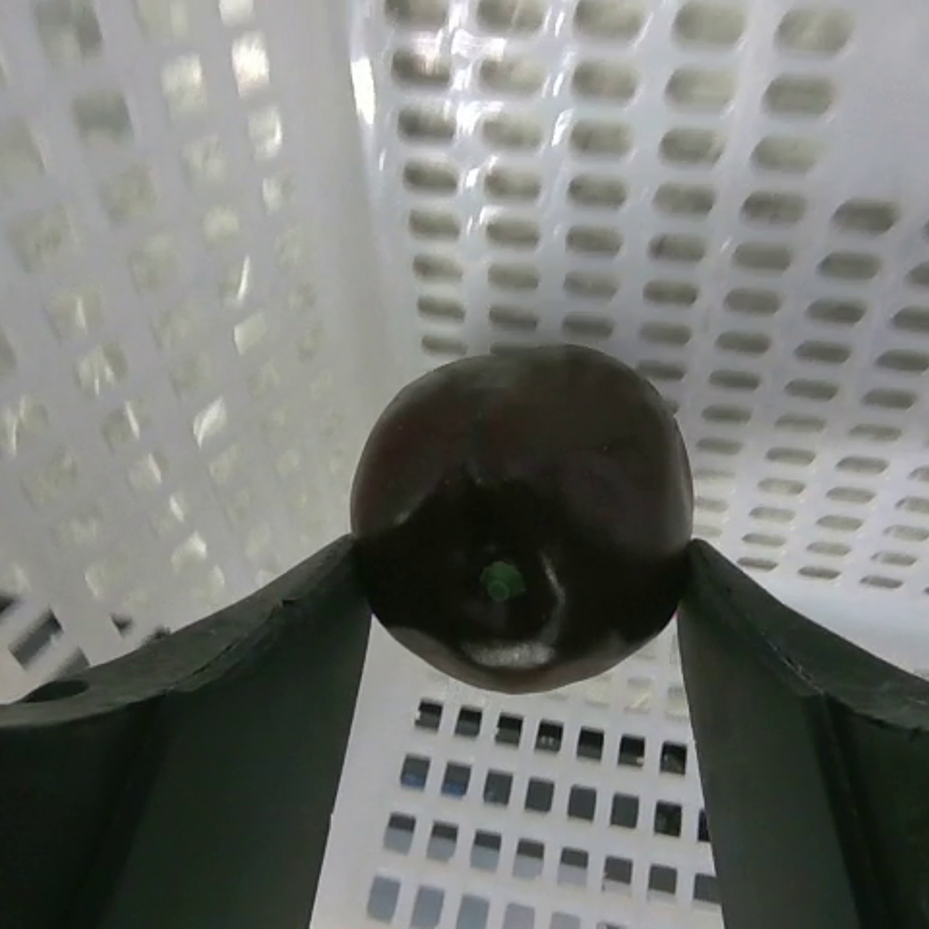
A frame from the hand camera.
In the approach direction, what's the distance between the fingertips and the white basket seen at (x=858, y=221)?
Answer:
37 mm
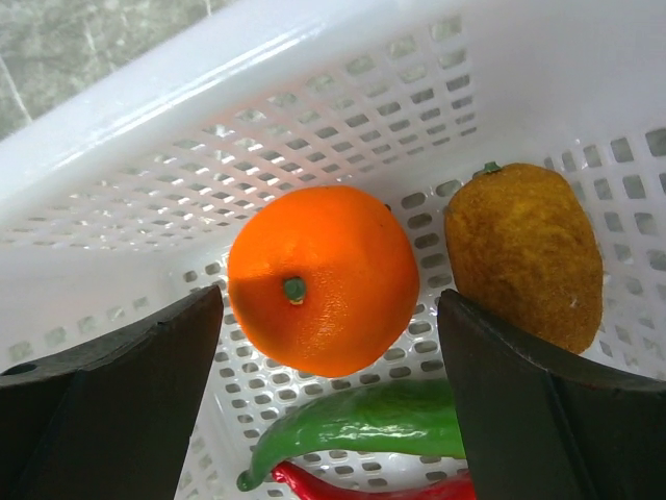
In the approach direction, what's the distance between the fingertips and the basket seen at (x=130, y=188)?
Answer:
17 mm
